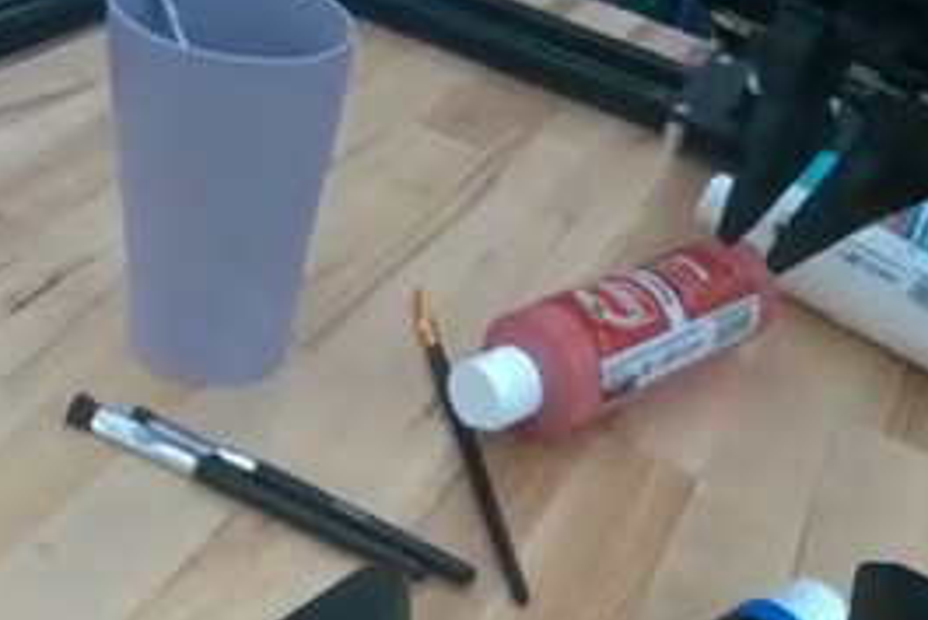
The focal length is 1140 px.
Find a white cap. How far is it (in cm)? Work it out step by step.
Position in the image: (499, 376)
Endpoints: (457, 408), (539, 367)
Size in pixels = sqrt((539 - 457)^2 + (408 - 367)^2) = 92 px
Actual size ≈ 3.2 cm
Distance from the camera = focal length * actual size / size in pixels = 1140 * 3.2 / 92 = 39.7 cm
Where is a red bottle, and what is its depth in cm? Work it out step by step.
Position in the image: (593, 341)
Endpoints: (583, 284), (636, 390)
Size in pixels = sqrt((636 - 583)^2 + (390 - 284)^2) = 119 px
Actual size ≈ 4.5 cm
Distance from the camera = focal length * actual size / size in pixels = 1140 * 4.5 / 119 = 43.1 cm
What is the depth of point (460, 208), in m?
0.56
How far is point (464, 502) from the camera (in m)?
0.40
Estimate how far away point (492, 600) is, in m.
0.36
